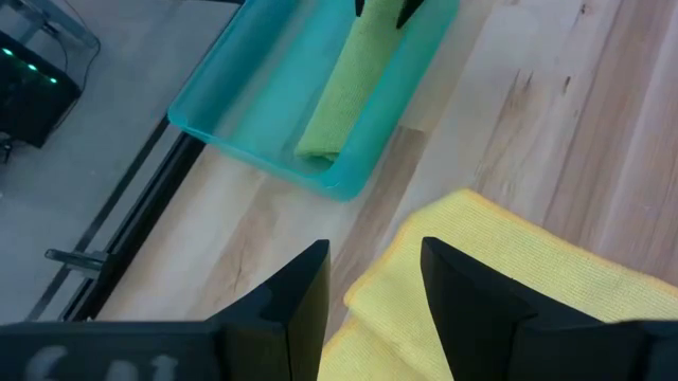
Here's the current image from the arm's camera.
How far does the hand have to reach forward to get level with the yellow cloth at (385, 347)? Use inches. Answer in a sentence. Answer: The approach-axis offset between the TCP and the yellow cloth at (385, 347) is 3.4 in.
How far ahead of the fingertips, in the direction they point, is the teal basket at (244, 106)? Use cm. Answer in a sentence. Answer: The teal basket at (244, 106) lies ahead of the gripper tips, along the gripper axis, by 27.5 cm.
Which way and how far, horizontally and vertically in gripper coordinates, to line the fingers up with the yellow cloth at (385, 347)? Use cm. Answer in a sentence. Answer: The in-plane displacement from the gripper axis to the yellow cloth at (385, 347) amounts to 1.9 cm to the right and 12.1 cm down.
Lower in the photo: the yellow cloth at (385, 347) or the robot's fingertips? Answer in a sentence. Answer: In the photo, the yellow cloth at (385, 347) appears lower than the robot's fingertips.
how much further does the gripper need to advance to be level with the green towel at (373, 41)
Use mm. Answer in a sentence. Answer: Measured along the approach axis, the fingertips are short of the green towel at (373, 41) by 229 mm.
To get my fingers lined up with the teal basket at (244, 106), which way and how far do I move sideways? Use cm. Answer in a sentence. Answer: The side offset from the fingertips to the teal basket at (244, 106) works out to 11.4 cm to the left.
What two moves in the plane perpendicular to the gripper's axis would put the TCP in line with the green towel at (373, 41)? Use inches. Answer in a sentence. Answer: The sideways and vertical offset from the gripper's axis to the green towel at (373, 41) is 0.6 in to the right and 3.1 in up.
